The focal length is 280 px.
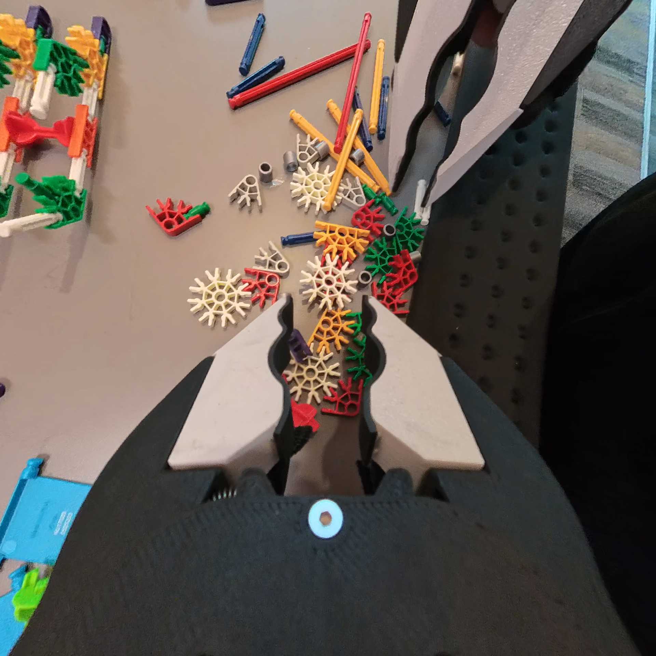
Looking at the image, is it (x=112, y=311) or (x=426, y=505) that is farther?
(x=112, y=311)

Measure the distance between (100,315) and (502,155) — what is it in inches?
11.63

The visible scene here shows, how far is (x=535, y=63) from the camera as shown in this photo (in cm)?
12.3

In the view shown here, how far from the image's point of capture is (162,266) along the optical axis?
0.175 meters

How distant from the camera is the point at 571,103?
0.225m

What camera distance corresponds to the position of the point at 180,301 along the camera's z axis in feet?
0.569

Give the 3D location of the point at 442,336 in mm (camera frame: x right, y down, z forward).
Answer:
(73, 5, 175)

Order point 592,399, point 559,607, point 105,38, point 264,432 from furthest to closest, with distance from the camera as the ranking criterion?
point 105,38, point 592,399, point 264,432, point 559,607

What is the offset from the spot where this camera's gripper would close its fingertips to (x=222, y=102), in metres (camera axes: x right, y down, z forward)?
(-0.077, -0.149, 0.049)

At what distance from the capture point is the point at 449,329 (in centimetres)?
17.6

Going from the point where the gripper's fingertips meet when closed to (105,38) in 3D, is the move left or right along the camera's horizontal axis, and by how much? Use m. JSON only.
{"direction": "left", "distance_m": 0.154}

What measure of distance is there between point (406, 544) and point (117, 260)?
206 mm

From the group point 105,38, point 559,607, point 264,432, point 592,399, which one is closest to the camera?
point 559,607

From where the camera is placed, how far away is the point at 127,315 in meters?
0.167

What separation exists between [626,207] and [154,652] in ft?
0.921

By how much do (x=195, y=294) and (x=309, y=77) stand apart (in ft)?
0.635

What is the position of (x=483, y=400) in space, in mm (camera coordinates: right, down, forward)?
(44, 20, 77)

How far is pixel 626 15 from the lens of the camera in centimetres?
186.2

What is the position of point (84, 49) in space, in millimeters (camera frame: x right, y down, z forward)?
(-151, -174, 171)

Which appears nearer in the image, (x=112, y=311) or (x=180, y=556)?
(x=180, y=556)

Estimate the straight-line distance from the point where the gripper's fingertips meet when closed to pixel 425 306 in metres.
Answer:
0.071

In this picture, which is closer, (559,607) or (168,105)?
(559,607)

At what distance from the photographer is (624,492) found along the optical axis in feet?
0.442

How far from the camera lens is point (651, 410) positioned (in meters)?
0.128

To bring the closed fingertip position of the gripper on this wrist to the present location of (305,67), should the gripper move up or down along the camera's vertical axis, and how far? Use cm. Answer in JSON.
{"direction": "up", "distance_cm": 18.3}

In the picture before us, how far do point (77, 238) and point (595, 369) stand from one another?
12.45 inches

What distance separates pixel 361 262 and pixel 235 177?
0.349ft
